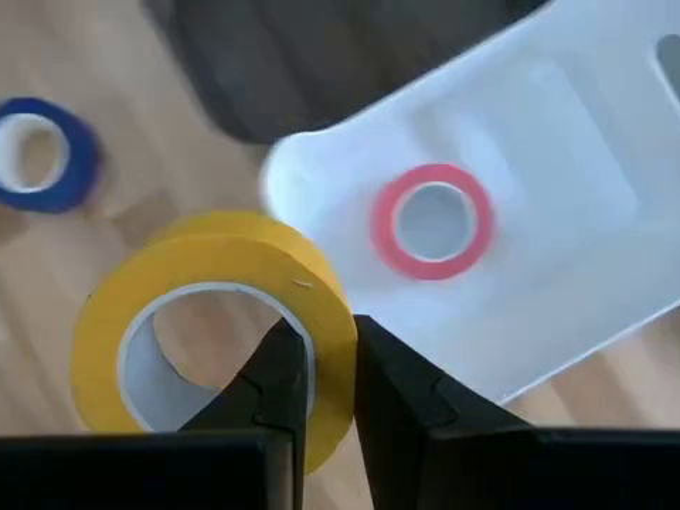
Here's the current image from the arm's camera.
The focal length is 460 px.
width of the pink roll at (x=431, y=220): 6.0 cm.
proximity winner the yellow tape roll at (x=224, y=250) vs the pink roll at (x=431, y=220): The yellow tape roll.
